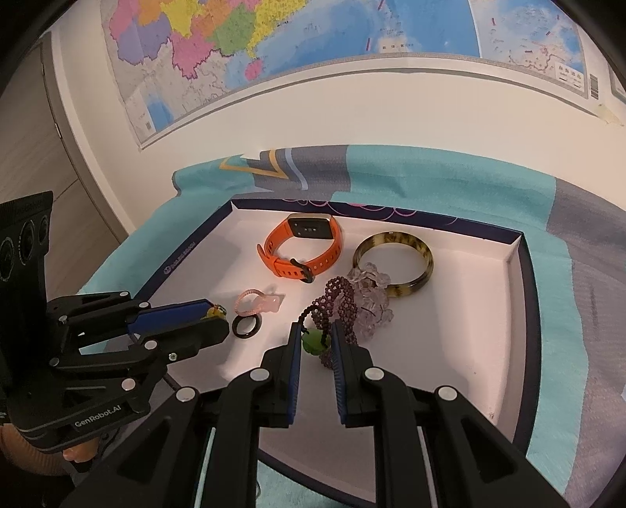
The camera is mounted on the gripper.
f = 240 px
Quick one: is the green pendant closer to the lens than the orange watch, or farther?
closer

To reach the orange watch, which vertical direction in the picture must the green pendant travel?
up

Can you confirm whether the orange watch is narrower than 0.028 metres? (Y/N)
N

